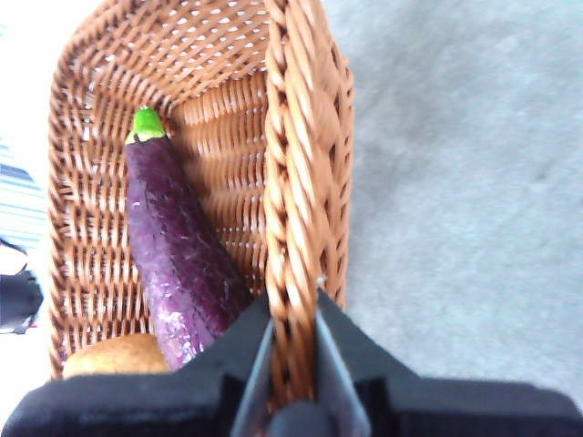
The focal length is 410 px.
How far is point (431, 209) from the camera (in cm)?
25.3
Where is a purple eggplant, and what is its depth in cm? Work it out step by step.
Position in the image: (178, 256)
Opposite edges: (135, 266), (211, 225)
Span in pixels = √((211 − 135)² + (266 − 225)²) = 86 px
Physical span ≈ 4.2 cm
Depth = focal length × physical span ÷ span in pixels = 410 × 4.2 ÷ 86 = 20.0 cm
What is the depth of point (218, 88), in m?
0.25
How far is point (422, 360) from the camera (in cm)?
24.4
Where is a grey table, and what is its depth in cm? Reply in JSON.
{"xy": [455, 182], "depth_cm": 24.8}
